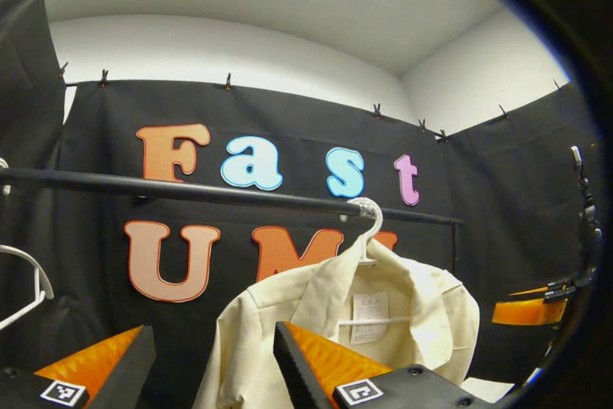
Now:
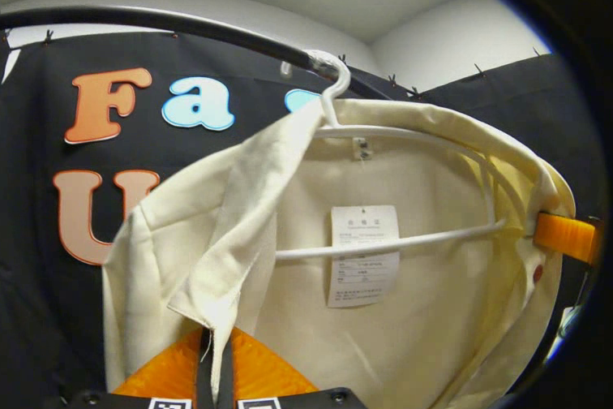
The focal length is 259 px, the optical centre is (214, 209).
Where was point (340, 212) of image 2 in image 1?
[358, 296]
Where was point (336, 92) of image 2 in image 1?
[371, 235]
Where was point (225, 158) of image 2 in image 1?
[303, 275]
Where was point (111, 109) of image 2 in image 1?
[175, 166]
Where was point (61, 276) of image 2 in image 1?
[125, 307]
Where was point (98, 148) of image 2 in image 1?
[166, 202]
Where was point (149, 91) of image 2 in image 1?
[208, 149]
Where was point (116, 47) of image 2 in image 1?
[173, 97]
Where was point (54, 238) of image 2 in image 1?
[123, 276]
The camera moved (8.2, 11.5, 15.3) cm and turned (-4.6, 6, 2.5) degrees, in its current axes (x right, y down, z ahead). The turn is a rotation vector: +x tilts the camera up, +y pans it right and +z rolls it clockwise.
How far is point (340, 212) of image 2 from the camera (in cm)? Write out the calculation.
Match in image 1: (358, 296)
Lens distortion: too large to triangulate
Estimated depth: about 18.4 cm
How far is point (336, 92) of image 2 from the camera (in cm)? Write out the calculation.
Match in image 1: (371, 235)
Lens distortion: too large to triangulate
Estimated depth: about 17.1 cm
